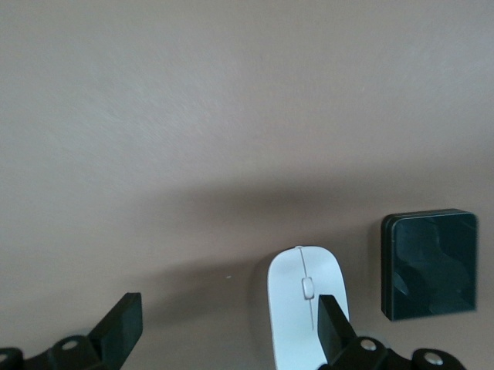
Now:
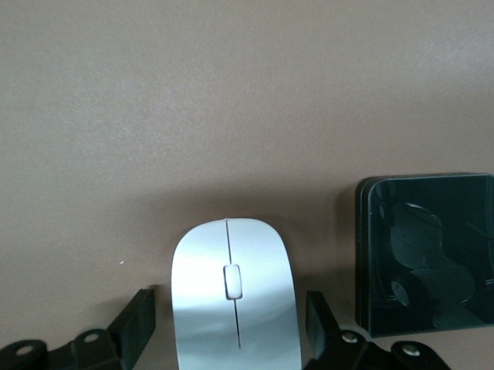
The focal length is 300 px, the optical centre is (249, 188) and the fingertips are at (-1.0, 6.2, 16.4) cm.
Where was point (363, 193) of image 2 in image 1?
[387, 227]
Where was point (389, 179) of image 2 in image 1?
[406, 218]
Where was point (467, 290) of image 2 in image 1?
[461, 281]
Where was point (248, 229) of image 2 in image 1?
[315, 253]
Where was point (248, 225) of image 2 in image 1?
[315, 251]
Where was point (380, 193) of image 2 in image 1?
[401, 228]
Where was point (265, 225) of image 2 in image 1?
[326, 250]
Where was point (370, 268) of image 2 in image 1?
[392, 275]
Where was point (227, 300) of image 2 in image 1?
[305, 300]
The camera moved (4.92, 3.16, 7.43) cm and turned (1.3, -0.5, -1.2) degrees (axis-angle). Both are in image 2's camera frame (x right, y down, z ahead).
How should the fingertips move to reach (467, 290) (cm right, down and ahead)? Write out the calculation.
Same point in image 1: (461, 281)
Lens distortion: small
Without the rotation = (461, 281) rotated by (-1.3, 0.5, 1.2) degrees = (464, 294)
Disparity in y = 294 - 290 = 4 px, too small to triangulate
Depth by eye ≈ 15.9 cm
Right of the camera ≈ 11.7 cm
Down from the camera ≈ 5.5 cm
Offset = (right, down, depth) - fingertips = (11.7, 5.5, 15.9) - (-1.0, 6.2, 16.4) = (12.7, -0.7, -0.5) cm
Between the fingers? no
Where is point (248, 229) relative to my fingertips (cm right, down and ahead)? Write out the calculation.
Same point in image 1: (315, 253)
Lens distortion: small
Without the rotation = (315, 253) rotated by (-1.3, 0.5, 1.2) degrees = (317, 262)
Disparity in x = 317 - 248 = 69 px
Pixels from centre = 317 - 249 = 68 px
Depth = (focal length · move right - pixels from centre · move ahead) / disparity = (300 · 4.92 - 68 · 7.43) / 69 = (1476 - 505.24) / 69 = 970.76 / 69 = 14.1 cm
Right of the camera = (x - centre x) · depth / focal length = (248 - 249) · 14.1 / 300 = 0.0 cm
Down from the camera = (y - centre y) · depth / focal length = (229 - 188) · 14.1 / 300 = 1.9 cm
Offset = (right, down, depth) - fingertips = (0.0, 1.9, 14.1) - (-1.0, 6.2, 16.4) = (1.0, -4.3, -2.3) cm
Between the fingers? no
